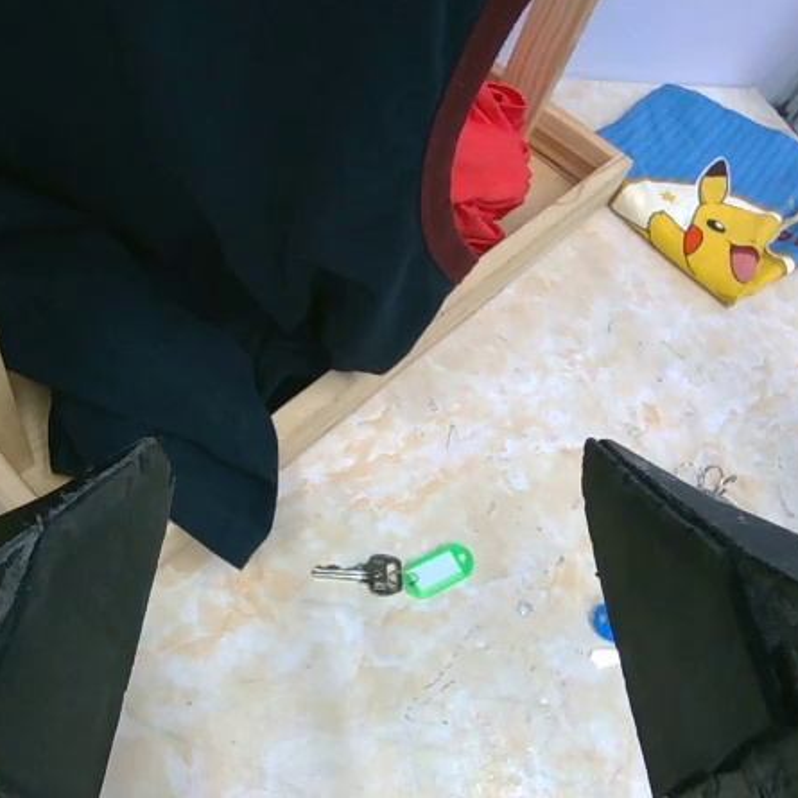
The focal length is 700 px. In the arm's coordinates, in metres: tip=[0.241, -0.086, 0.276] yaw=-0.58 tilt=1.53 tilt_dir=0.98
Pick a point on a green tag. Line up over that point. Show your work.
Green tag: at (442, 569)
Going straight down, the gripper lands at: (272, 719)
Gap right in the image ≈ 0.093 m
Gap up in the image ≈ 0.087 m
Image right, in the arm's axes = (cos(yaw), sin(yaw)) = (cos(-0.58), sin(-0.58)) = (0.836, -0.548)
Image up, in the arm's axes = (-sin(yaw), cos(yaw)) = (0.548, 0.836)
Move = gap right × image right + gap up × image up = 0.093 × (0.836, -0.548) + 0.087 × (0.548, 0.836) = (0.125, 0.022) m
Goal = tip + move = (0.241, -0.086) + (0.125, 0.022) = (0.366, -0.064) m
Distance to move = √(0.125² + 0.022²) = 0.127 m
Lined up already (within 0.02 m)? 0.127 ≥ 0.02, so no
